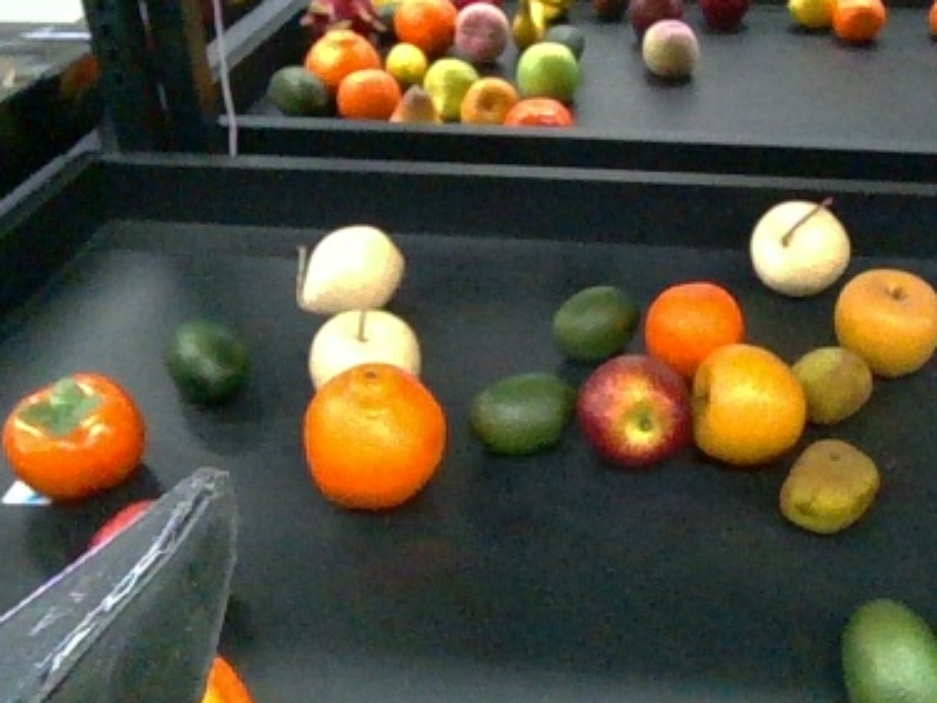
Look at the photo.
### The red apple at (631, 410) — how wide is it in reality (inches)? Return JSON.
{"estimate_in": 3.2}

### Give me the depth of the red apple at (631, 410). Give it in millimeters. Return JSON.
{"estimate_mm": 703}

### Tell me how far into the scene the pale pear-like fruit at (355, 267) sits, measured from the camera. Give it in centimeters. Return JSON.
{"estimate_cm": 86.4}

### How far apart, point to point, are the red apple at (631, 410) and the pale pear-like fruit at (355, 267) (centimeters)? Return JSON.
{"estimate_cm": 29.9}

